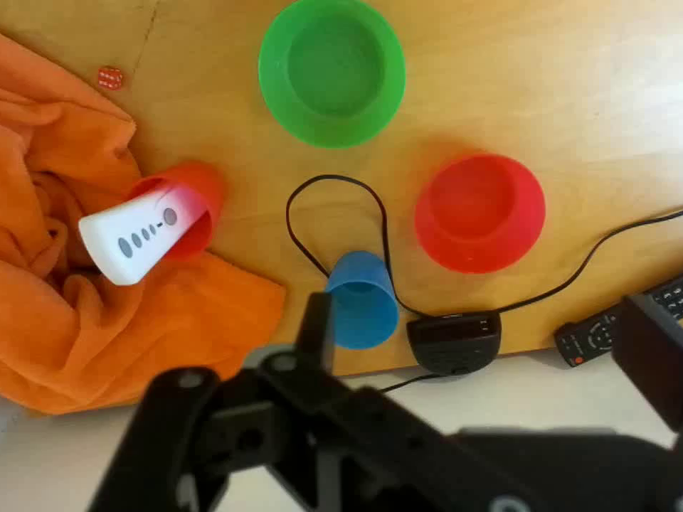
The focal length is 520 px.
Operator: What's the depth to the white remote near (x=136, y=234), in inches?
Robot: Roughly 16.3 inches
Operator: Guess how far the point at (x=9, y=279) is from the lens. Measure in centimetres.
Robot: Roughly 46.6 centimetres
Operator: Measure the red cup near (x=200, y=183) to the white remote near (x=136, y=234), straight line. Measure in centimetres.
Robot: Roughly 7.8 centimetres
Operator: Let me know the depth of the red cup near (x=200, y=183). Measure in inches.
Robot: Roughly 18.3 inches
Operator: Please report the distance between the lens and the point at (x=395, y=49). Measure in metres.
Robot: Roughly 0.415 metres
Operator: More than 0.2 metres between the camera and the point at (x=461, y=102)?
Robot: Yes
